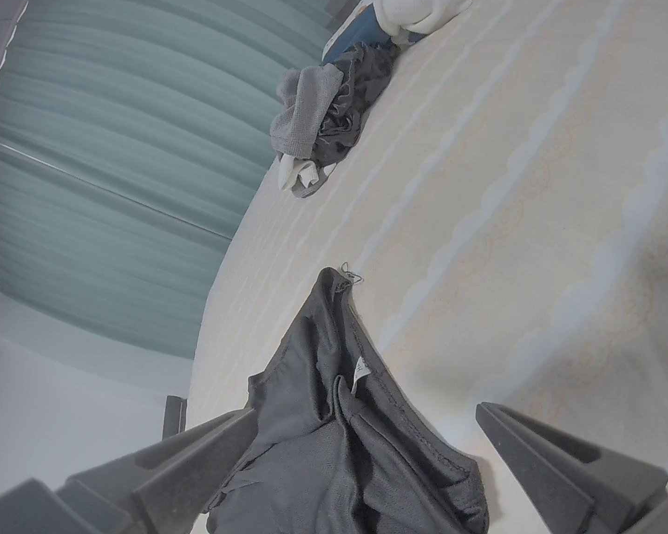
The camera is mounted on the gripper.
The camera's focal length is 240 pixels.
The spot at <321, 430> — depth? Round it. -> 0.16 m
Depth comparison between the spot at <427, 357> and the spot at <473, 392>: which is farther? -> the spot at <427, 357>
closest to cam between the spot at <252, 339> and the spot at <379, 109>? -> the spot at <379, 109>
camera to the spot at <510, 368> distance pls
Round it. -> 0.09 m
